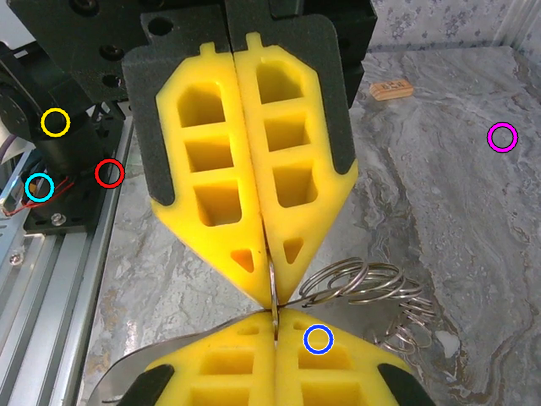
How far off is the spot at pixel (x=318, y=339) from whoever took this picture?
I'd estimate 7.4 cm.
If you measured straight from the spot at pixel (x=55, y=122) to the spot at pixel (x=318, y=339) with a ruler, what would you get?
roughly 33.3 cm
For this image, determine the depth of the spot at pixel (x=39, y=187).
The spot at pixel (x=39, y=187) sits about 37.0 cm away.
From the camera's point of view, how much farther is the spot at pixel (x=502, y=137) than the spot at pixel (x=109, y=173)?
The spot at pixel (x=502, y=137) is 6.2 cm farther back.
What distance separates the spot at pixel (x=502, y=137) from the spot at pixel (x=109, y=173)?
Looks like 52.2 cm.
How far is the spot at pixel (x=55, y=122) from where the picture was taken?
Roughly 30.6 cm.
